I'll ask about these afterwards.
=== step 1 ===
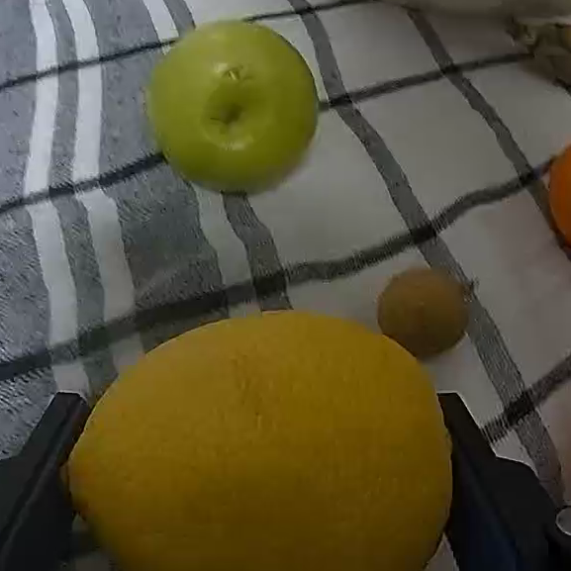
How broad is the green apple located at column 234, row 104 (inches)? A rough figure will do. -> approx. 2 inches
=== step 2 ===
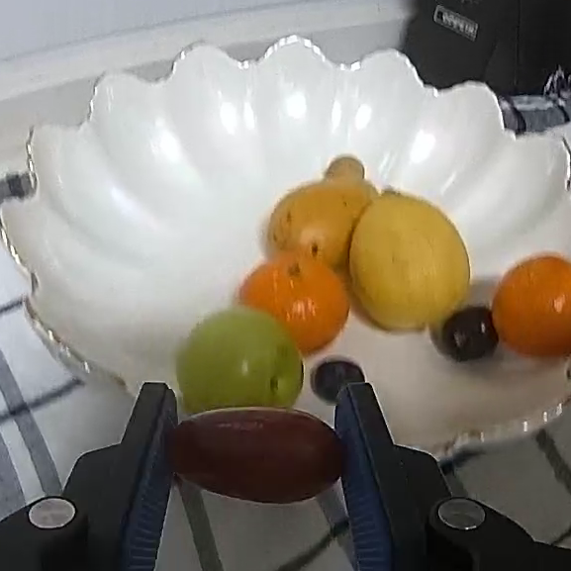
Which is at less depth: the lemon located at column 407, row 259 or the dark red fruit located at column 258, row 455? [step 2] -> the dark red fruit
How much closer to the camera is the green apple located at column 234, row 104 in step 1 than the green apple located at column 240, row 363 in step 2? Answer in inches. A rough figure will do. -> 2 inches
